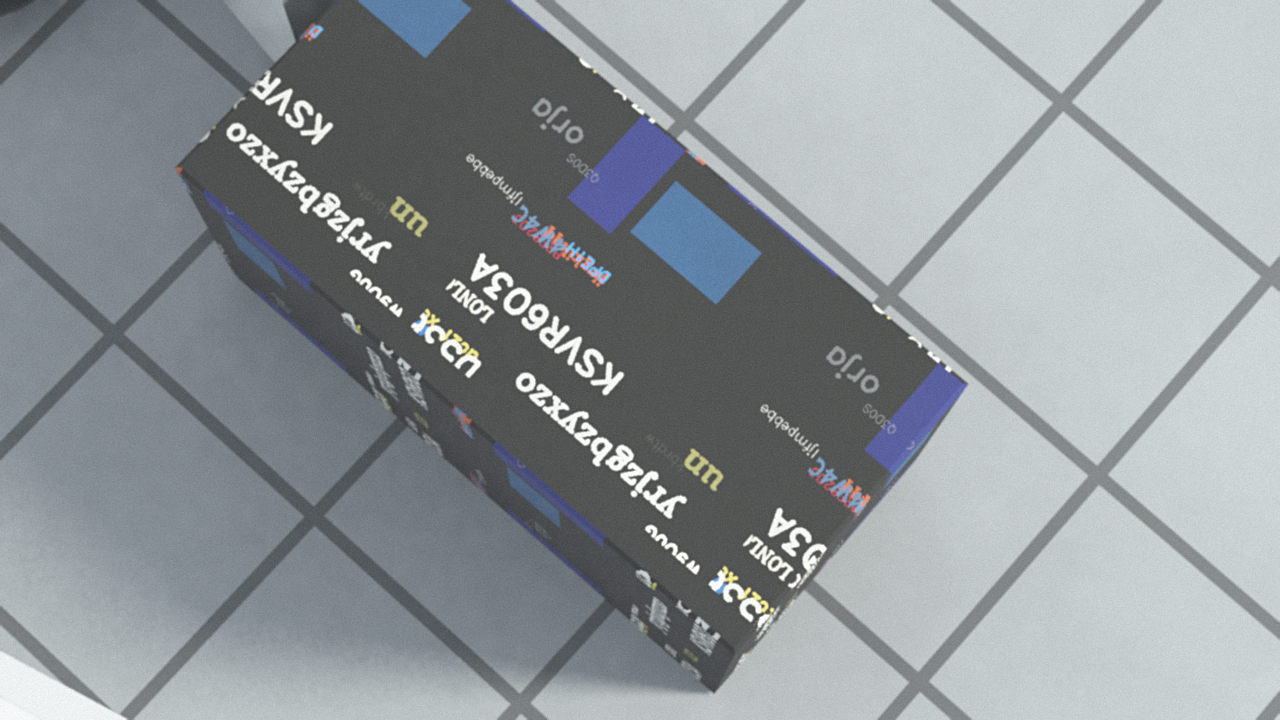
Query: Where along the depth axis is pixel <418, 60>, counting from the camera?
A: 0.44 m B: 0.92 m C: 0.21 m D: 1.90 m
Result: A
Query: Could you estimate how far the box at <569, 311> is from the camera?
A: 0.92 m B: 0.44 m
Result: B
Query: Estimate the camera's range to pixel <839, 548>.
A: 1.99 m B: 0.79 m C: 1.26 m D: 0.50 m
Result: D
